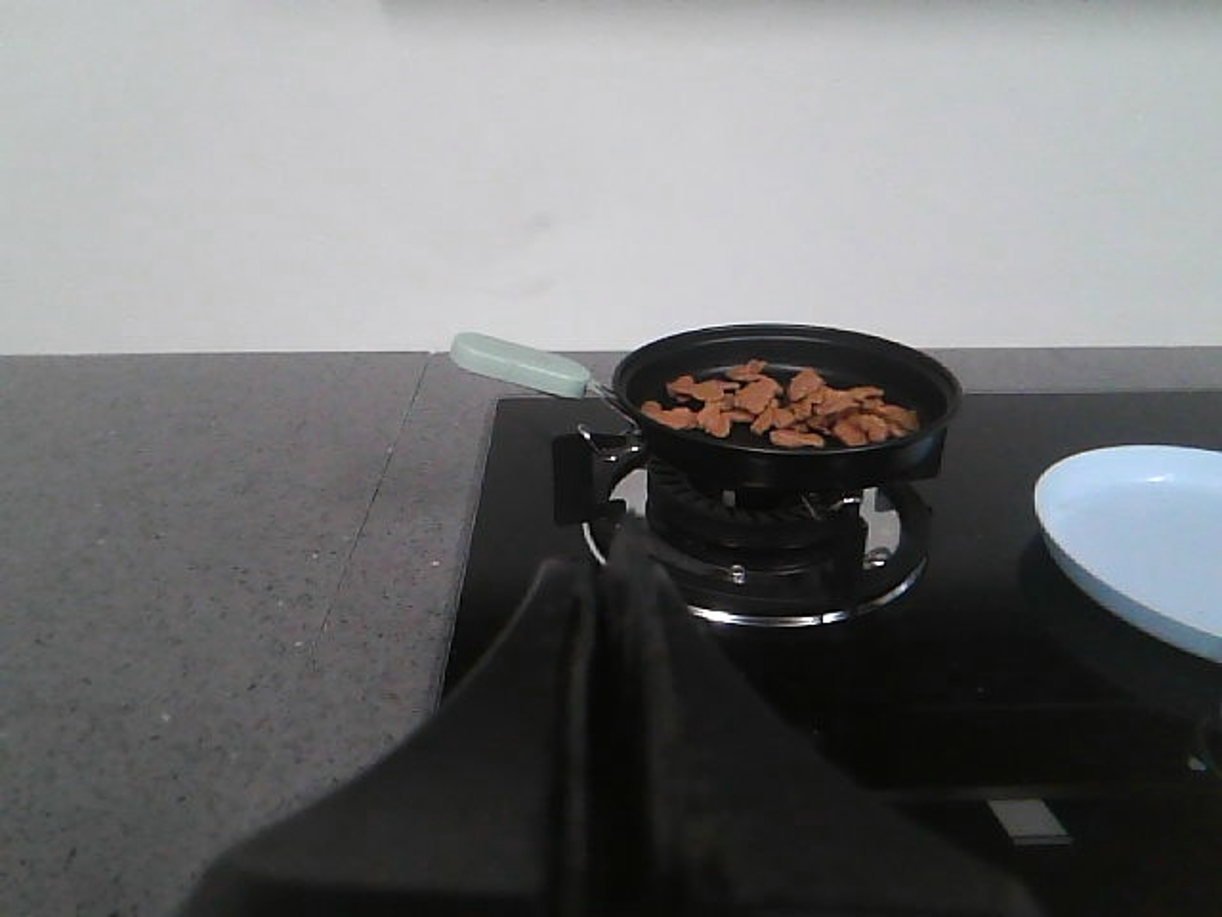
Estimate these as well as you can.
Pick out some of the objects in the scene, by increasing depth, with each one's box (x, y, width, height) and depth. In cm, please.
- black gas stove: [445, 392, 777, 523]; 39.5 cm
- brown meat piece: [769, 428, 56, 21]; 44.0 cm
- brown meat piece: [832, 415, 37, 32]; 44.2 cm
- brown meat piece: [813, 388, 44, 30]; 45.6 cm
- brown meat piece: [697, 403, 34, 34]; 45.7 cm
- brown meat piece: [642, 401, 55, 29]; 46.2 cm
- brown meat piece: [735, 376, 46, 39]; 46.7 cm
- brown meat piece: [787, 367, 38, 34]; 47.1 cm
- black frying pan: [451, 325, 509, 166]; 47.7 cm
- white plate: [1035, 445, 187, 218]; 48.4 cm
- brown meat piece: [726, 359, 42, 23]; 51.9 cm

